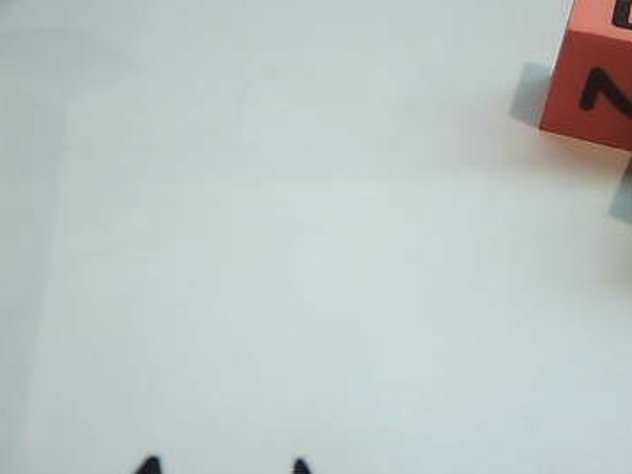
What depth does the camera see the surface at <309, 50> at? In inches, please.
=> Looking through the camera, the surface at <309, 50> is about 15.4in away.
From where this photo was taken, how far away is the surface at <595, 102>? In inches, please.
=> The scene depth at the surface at <595, 102> is 13.3in.
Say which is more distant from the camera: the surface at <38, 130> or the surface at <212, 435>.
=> In terms of distance to the camera, between the surface at <38, 130> and the surface at <212, 435> the larger belongs to the surface at <38, 130>.
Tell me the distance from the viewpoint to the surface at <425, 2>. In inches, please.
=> The surface at <425, 2> is at a depth of 17.2in.
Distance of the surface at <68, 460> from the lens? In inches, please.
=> In camera coordinates, the surface at <68, 460> has a depth of 8.9in.
